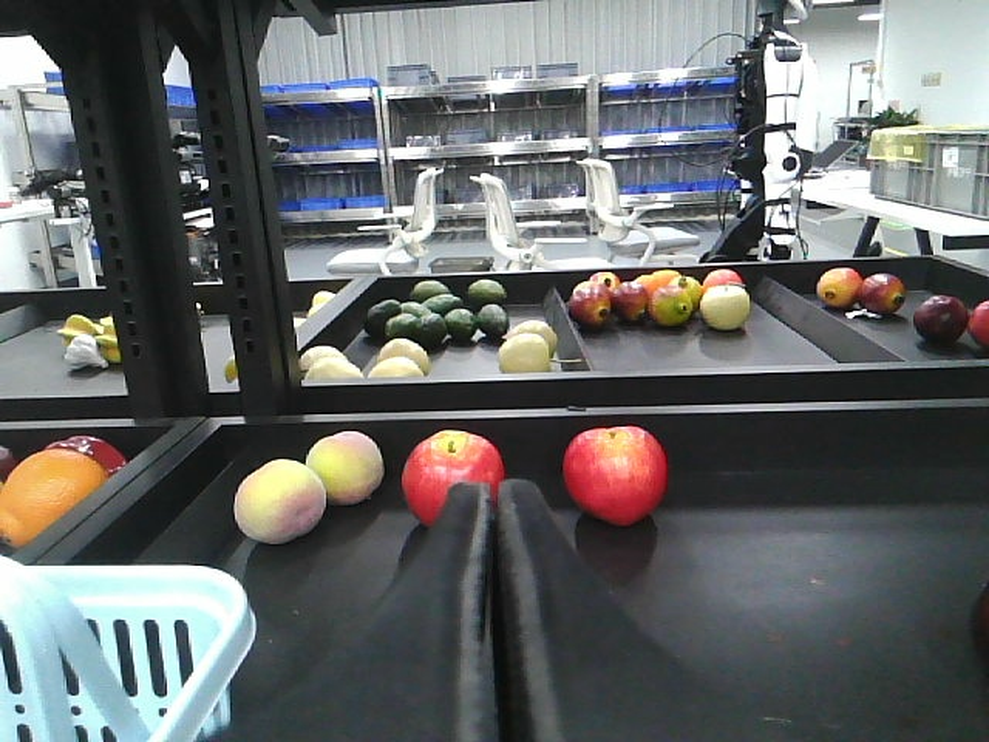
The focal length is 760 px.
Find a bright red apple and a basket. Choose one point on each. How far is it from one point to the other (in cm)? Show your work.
Bright red apple: at (629, 297), depth ≈ 140.5 cm
Basket: at (115, 653), depth ≈ 40.9 cm
Gap across the image ≈ 52.2 cm
Depth gap = 140.5 - 40.9 = 99.6 cm
Straight-line distance = sqrt(gap across the image^2 + depth gap^2) = sqrt(52.2^2 + 99.6^2) = 112.4 cm
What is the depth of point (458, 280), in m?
1.62
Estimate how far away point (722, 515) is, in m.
0.74
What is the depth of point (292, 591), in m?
0.66
